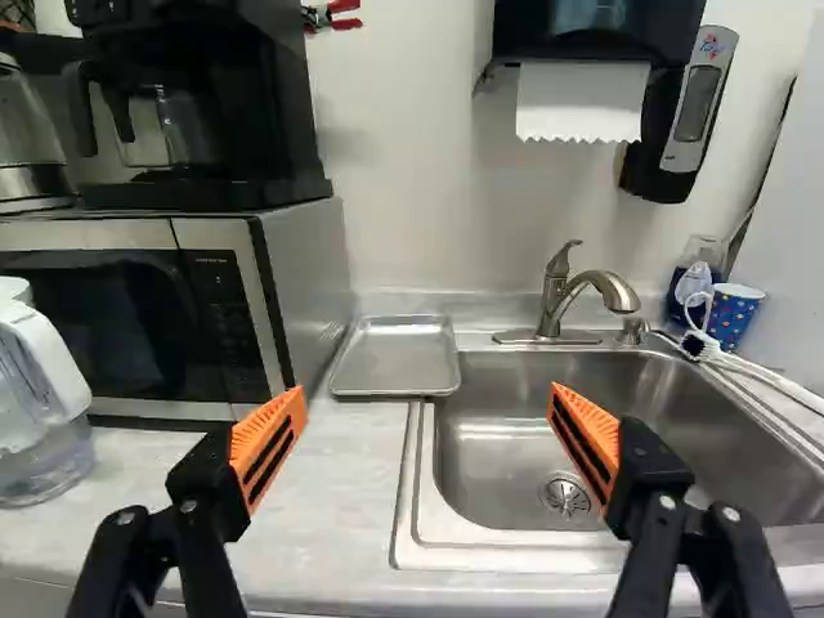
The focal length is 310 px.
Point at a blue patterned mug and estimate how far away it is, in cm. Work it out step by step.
Location: (734, 303)
Edges: (707, 332), (733, 284)
Size in pixels = √((733 - 707)² + (332 - 284)²) = 55 px
Actual size ≈ 11.5 cm
Depth = focal length × actual size / size in pixels = 310 × 11.5 / 55 = 64.8 cm
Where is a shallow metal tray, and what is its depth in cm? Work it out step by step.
Location: (395, 354)
Edges: (340, 355), (456, 355)
Size in pixels = 456 - 340 = 116 px
Actual size ≈ 24.6 cm
Depth = focal length × actual size / size in pixels = 310 × 24.6 / 116 = 65.7 cm
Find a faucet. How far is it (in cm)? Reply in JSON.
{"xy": [622, 301], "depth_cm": 48.4}
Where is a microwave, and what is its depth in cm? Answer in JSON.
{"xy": [189, 316], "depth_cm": 38.6}
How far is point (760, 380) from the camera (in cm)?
58.2
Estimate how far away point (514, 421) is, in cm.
74.5
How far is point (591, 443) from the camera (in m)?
0.132
